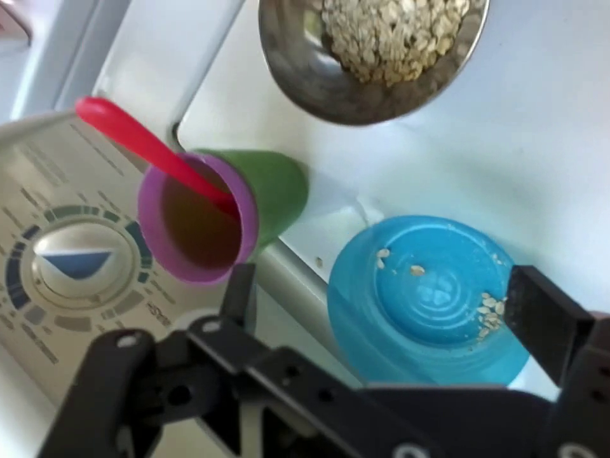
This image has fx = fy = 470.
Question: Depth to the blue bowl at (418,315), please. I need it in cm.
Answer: 32.4 cm

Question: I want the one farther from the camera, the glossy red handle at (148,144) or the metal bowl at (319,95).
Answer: the metal bowl

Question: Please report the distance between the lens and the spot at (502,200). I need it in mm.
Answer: 286 mm

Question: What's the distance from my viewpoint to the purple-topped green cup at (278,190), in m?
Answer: 0.294 m

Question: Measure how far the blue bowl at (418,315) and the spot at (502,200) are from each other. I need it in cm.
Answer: 9.5 cm

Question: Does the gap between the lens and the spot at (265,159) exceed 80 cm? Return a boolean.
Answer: false

